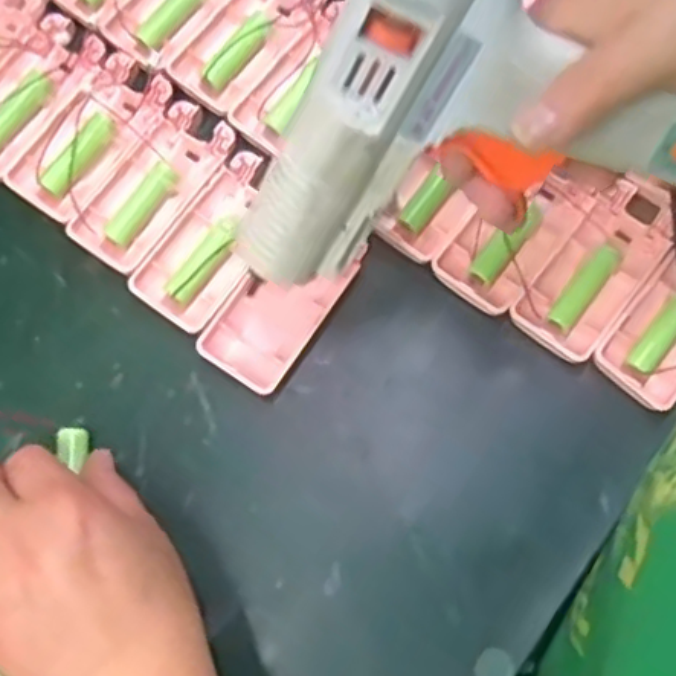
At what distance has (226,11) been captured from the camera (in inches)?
19.12

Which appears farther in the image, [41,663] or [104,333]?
[104,333]

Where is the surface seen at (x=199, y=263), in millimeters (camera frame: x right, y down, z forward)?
(-70, -38, 435)

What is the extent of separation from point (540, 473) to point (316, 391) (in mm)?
116

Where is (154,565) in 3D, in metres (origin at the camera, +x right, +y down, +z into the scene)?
(-0.075, 0.093, 0.351)

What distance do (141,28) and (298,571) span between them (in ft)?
1.002

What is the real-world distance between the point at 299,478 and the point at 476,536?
0.089m

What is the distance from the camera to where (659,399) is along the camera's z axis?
1.328ft

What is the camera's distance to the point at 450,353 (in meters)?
0.427

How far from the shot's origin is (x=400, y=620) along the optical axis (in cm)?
39.2

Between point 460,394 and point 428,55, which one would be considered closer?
point 428,55

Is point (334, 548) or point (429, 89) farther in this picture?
point (334, 548)

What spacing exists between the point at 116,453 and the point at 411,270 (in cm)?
17.3

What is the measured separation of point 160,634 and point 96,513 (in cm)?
5.4

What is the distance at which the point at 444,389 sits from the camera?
422mm

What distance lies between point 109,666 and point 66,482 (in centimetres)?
7.4

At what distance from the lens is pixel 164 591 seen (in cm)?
34.8

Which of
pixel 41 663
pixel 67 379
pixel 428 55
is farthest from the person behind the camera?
pixel 67 379

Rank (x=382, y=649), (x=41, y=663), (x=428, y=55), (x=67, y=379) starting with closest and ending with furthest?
(x=428, y=55) → (x=41, y=663) → (x=382, y=649) → (x=67, y=379)

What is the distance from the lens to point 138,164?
456mm

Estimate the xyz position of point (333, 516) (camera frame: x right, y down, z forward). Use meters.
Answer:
(-0.002, 0.085, 0.406)

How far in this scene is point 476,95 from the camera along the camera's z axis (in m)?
0.312

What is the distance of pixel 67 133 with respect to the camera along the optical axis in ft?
1.474
